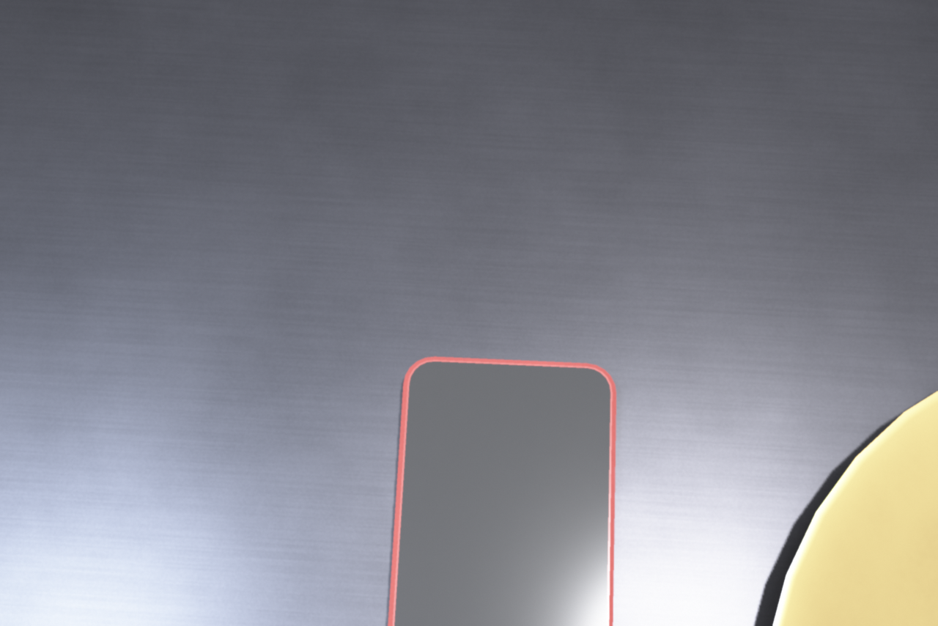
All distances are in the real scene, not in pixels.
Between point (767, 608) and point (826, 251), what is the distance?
0.399 ft

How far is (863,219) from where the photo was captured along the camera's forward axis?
45.7cm

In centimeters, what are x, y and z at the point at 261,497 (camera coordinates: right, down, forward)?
(-6.6, 5.9, 42.9)

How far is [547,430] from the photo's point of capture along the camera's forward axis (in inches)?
16.81

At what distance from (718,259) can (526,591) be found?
0.13 m

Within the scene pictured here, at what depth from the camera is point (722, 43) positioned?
1.565ft

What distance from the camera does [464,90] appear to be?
472 mm

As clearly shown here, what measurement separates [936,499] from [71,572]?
272 millimetres

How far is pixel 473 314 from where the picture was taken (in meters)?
0.45

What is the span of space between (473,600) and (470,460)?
44mm

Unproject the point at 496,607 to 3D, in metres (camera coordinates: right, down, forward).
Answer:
(0.008, 0.090, 0.411)

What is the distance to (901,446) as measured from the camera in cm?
41.4

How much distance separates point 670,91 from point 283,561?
0.685 ft

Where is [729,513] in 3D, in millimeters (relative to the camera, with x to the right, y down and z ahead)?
(83, 64, 427)

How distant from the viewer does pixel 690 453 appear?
43.3 cm

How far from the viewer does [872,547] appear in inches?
16.11

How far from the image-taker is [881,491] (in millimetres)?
412

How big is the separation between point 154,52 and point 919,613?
1.044ft
